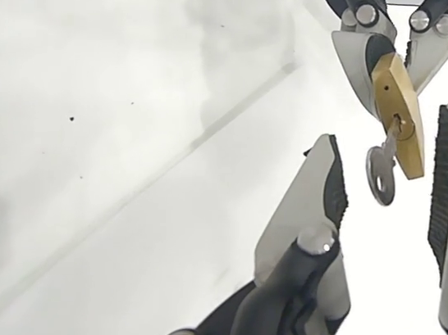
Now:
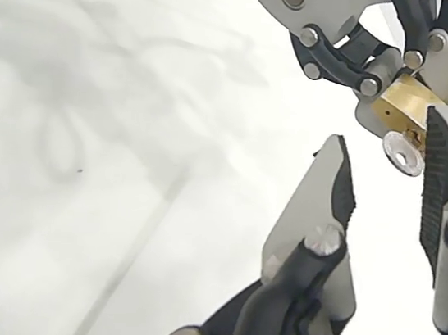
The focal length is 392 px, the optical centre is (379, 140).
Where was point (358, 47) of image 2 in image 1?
moved
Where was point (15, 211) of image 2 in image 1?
[162, 33]
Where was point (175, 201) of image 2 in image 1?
[280, 76]
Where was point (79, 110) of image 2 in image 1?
out of view
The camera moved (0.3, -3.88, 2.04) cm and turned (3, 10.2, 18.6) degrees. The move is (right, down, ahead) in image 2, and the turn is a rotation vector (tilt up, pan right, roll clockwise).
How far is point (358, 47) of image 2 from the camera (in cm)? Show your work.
In image 1: it moved, so can't triangulate
Depth by eye ~ 18.7 cm
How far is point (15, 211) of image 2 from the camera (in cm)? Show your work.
In image 1: (162, 33)
Lens distortion: too large to triangulate
Depth by eye ~ 18.7 cm
